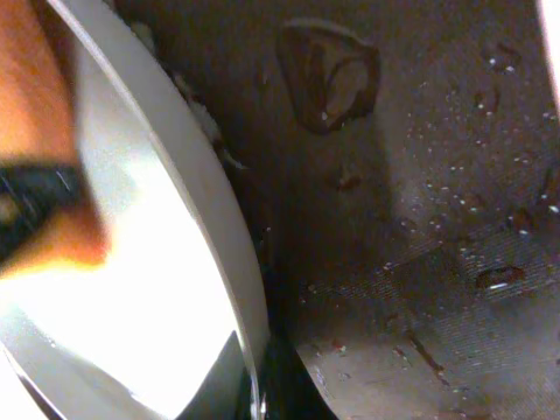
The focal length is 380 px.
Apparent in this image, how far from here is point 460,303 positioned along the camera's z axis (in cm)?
7.1

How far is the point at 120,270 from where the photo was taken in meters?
0.12

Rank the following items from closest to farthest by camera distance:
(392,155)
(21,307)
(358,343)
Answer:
1. (392,155)
2. (358,343)
3. (21,307)

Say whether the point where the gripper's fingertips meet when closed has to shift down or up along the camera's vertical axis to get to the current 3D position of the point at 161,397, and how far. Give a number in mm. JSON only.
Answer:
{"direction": "down", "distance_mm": 42}

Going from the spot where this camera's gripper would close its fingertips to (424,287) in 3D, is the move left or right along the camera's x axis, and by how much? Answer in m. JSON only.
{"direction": "right", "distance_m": 0.033}

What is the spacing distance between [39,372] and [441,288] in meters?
0.19

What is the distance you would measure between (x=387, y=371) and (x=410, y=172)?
4.7cm

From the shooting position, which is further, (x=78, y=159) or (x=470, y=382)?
(x=78, y=159)

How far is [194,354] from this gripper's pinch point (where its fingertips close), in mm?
39

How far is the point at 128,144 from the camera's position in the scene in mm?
96

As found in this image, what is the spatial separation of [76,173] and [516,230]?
11.2 cm

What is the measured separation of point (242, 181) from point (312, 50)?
33 mm

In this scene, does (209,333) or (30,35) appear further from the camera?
(209,333)

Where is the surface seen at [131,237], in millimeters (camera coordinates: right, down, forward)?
(-46, 8, 114)

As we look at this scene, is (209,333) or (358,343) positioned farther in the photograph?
(209,333)

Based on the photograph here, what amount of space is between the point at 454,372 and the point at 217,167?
6.4 centimetres

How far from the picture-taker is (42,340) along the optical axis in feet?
0.60

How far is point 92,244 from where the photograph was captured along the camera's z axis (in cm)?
12.1

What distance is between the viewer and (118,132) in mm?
96

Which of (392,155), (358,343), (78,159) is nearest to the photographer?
(392,155)

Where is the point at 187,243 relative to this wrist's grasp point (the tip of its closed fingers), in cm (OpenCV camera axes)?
(-1.9, -2.6, 0.6)

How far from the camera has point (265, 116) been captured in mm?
76

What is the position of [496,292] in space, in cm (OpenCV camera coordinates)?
(3.7, 1.4, 6.6)

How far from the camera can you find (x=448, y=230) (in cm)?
6.6

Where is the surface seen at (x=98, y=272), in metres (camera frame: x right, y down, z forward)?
(-0.065, 0.023, 0.132)

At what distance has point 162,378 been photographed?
0.474 feet
